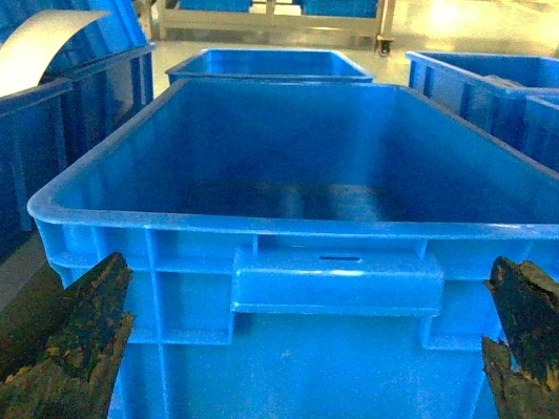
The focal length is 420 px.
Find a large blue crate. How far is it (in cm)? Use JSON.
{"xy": [318, 66], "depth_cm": 100.2}
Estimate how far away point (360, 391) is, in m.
0.248
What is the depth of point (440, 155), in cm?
44.0
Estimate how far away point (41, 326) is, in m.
0.072
